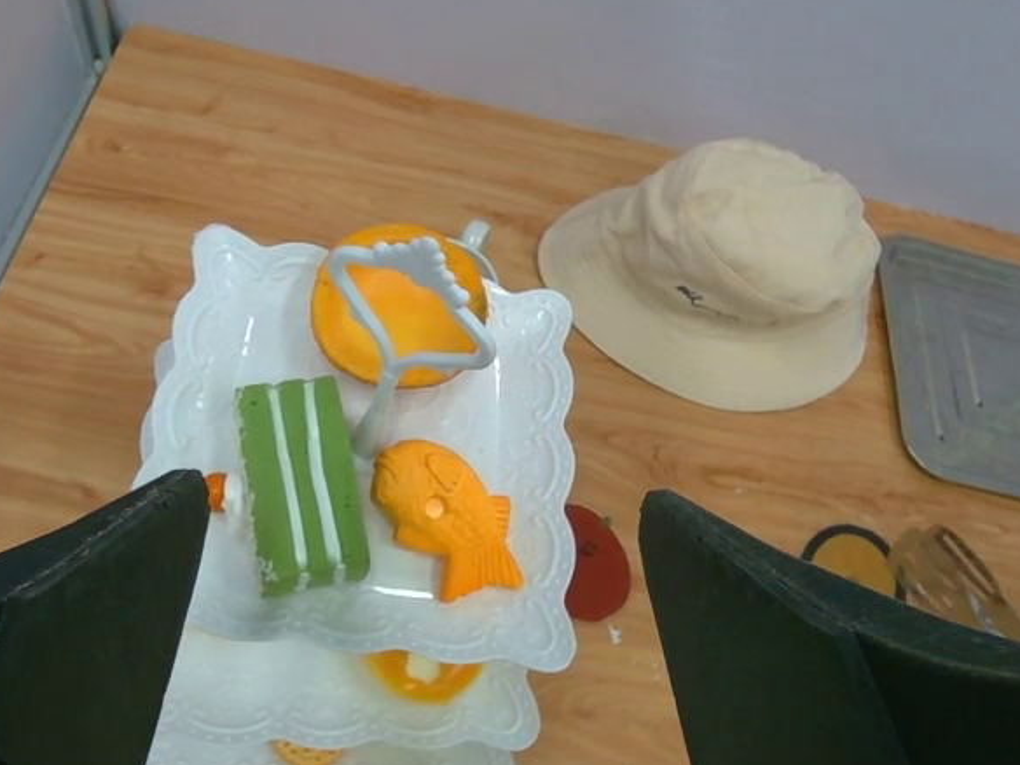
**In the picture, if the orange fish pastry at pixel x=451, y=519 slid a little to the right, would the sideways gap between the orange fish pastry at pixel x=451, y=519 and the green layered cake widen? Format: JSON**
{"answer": "yes"}

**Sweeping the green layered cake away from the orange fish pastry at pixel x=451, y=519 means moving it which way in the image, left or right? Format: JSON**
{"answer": "left"}

